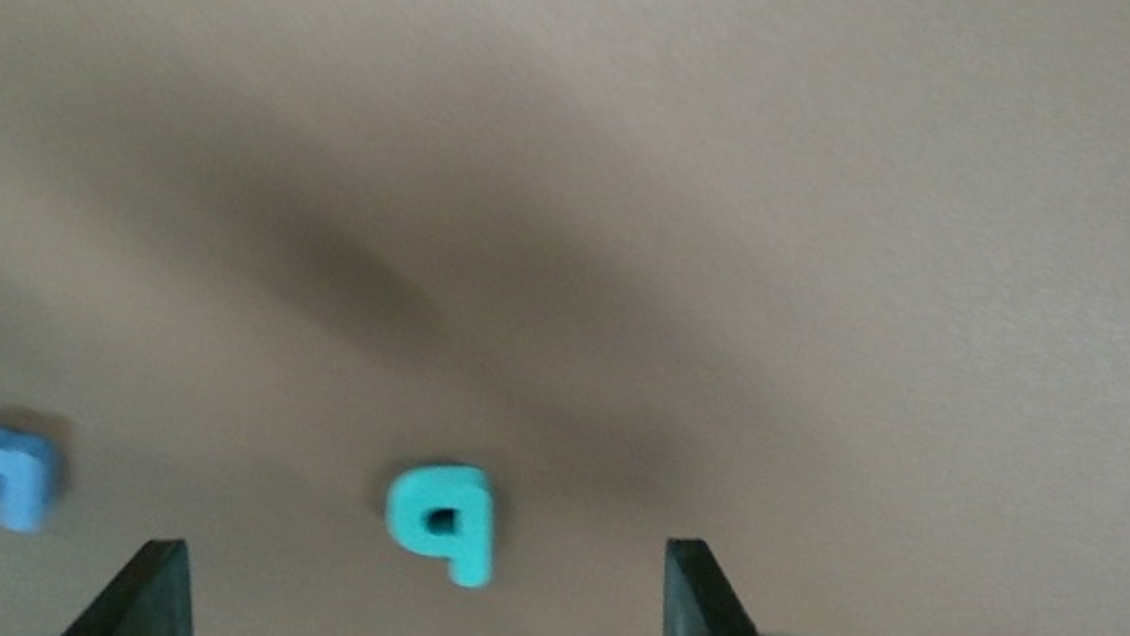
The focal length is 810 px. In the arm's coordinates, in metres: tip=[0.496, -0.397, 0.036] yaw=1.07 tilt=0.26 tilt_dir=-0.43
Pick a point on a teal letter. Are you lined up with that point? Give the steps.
Teal letter: pixel (441, 522)
Where the gripper would land: (436, 428)
Offset right in the picture ≈ 0.000 m
Offset up in the picture ≈ -0.027 m
Picture right, in the arm's axes = (cos(yaw), sin(yaw)) = (cos(1.07), sin(1.07)) = (0.480, 0.877)
Picture up, in the arm's axes = (-sin(yaw), cos(yaw)) = (-0.877, 0.480)
Move = offset right × picture right + offset up × picture up = 0.000 × (0.480, 0.877) + (-0.027) × (-0.877, 0.480) = (0.024, -0.013) m
Target = tip + move = (0.496, -0.397) + (0.024, -0.013) = (0.520, -0.410) m
Length of the move = √(0.024² + (-0.013)²) = 0.027 m
Lined up (within 0.02 m)? 0.027 ≥ 0.02, so no
